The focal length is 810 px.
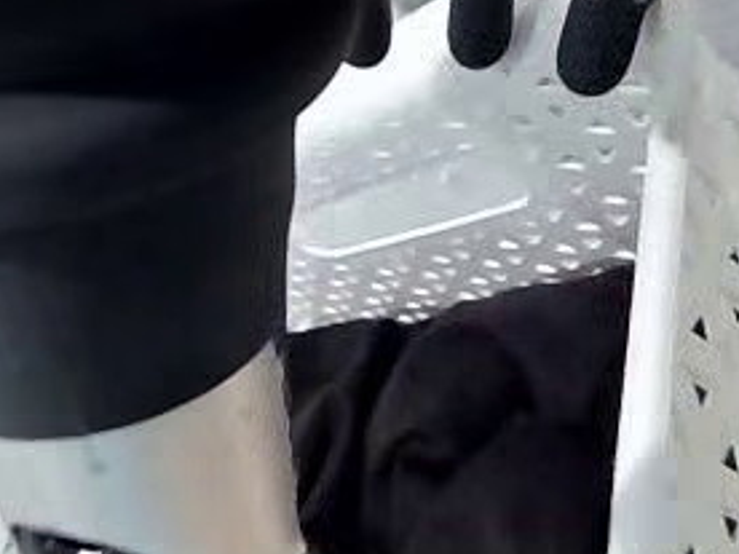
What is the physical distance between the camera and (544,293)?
0.865 ft

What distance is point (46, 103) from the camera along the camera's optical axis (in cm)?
4.4

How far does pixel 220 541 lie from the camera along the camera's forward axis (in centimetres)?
6.9

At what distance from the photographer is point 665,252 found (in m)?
0.12

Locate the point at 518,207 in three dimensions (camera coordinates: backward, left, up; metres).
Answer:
(-0.237, -0.045, 0.021)

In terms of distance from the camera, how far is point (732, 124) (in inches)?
5.62

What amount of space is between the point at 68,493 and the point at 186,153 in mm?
30

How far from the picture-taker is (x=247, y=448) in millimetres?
67

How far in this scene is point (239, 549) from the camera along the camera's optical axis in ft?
0.23

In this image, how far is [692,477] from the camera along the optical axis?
0.367 feet

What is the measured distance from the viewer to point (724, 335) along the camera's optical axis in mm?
126

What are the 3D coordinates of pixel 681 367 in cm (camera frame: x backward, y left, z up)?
(-11.5, -4.4, -1.3)

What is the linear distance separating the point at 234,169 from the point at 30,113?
0.041 feet

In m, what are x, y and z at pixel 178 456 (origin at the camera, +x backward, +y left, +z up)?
(-0.062, 0.014, -0.013)
